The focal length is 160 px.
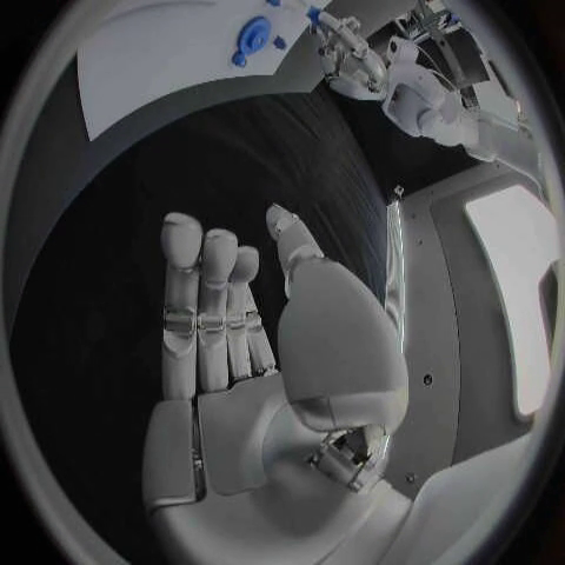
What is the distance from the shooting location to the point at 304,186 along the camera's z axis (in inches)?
40.00

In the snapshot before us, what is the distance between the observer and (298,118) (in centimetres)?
112.1

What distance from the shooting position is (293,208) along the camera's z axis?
3.026 feet

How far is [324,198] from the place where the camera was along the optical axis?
3.778 feet

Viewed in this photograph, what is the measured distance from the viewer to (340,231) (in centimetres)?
123.9

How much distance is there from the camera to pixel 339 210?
127.8 centimetres

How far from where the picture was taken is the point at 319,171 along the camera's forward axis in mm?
1170

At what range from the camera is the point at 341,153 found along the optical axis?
5.078ft

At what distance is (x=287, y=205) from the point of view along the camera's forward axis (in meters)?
0.894

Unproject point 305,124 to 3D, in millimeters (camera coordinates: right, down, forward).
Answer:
(253, -1154, 1169)

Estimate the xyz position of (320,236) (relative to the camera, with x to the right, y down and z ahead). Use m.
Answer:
(0.296, -0.254, 1.053)

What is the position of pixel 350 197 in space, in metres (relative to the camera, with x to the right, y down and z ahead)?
(0.752, -0.706, 1.464)
